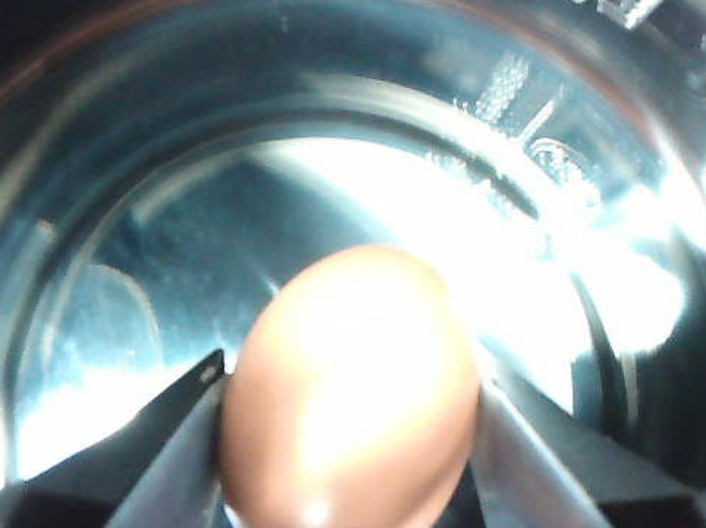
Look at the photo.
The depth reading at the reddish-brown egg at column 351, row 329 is 10.8 cm.
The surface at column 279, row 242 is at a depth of 16.3 cm.
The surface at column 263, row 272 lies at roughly 16.1 cm from the camera.
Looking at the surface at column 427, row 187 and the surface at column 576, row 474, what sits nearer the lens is the surface at column 576, row 474.
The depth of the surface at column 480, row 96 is 15.2 cm.
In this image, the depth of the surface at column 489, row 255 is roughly 16.4 cm.
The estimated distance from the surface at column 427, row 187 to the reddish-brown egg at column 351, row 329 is 6.7 cm.
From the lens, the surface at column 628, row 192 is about 14.5 cm away.
